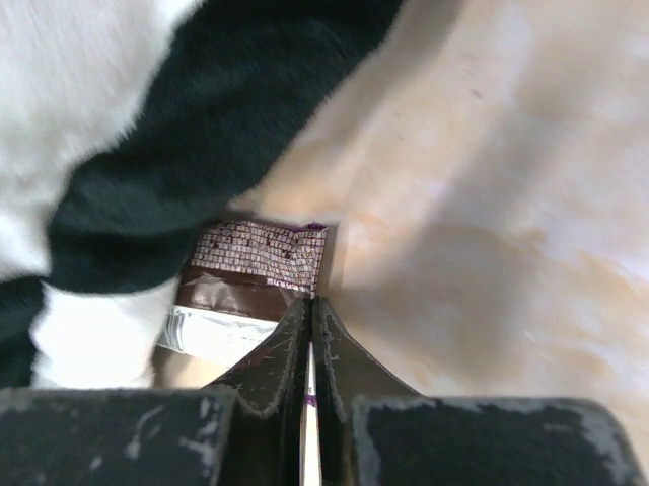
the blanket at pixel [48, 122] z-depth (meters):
0.08
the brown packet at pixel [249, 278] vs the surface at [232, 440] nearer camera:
surface at [232, 440]
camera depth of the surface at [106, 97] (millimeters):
88
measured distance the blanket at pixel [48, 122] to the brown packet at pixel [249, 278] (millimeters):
85
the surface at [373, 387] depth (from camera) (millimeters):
77
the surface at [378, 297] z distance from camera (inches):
6
